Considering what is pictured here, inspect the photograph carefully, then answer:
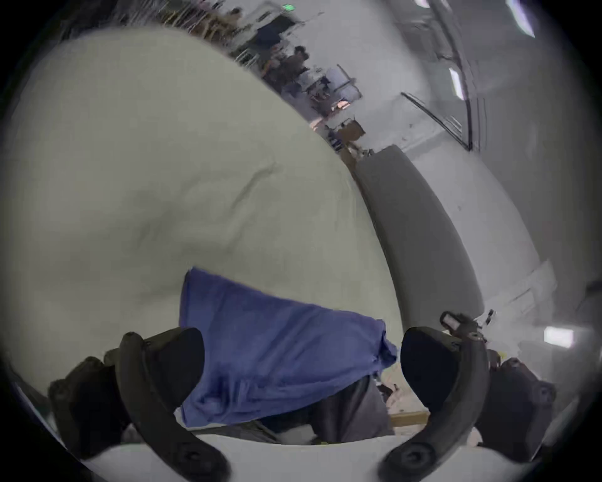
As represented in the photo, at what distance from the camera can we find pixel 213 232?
0.227 meters

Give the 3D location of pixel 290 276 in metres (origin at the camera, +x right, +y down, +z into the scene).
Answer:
(-0.019, 0.061, 0.310)

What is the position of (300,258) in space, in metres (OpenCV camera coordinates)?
(-0.001, 0.034, 0.359)

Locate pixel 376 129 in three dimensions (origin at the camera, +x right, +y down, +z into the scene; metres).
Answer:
(3.373, -5.052, 6.561)

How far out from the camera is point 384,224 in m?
1.164

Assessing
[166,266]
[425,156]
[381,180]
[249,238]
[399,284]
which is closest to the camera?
[166,266]

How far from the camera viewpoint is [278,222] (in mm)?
353

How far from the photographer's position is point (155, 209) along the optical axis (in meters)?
0.169

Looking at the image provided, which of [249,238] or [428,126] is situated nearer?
[249,238]

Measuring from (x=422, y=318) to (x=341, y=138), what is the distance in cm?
567.6

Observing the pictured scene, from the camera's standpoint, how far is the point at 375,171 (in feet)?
4.491

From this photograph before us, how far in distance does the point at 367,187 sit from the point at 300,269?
1.271m

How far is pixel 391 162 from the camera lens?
1284mm

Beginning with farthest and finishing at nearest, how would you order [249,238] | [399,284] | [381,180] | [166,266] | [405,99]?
[405,99], [381,180], [399,284], [249,238], [166,266]

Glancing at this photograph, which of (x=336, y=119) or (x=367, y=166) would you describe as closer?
(x=367, y=166)

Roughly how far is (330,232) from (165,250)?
44.1cm

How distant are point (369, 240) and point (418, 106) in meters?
7.313

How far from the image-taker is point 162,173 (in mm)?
190

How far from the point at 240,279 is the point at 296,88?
632.0 centimetres

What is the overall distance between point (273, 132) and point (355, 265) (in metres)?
0.549

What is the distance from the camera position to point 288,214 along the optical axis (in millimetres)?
392

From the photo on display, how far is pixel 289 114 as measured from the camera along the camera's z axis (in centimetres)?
87.5

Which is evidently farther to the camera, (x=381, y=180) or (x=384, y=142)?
(x=384, y=142)
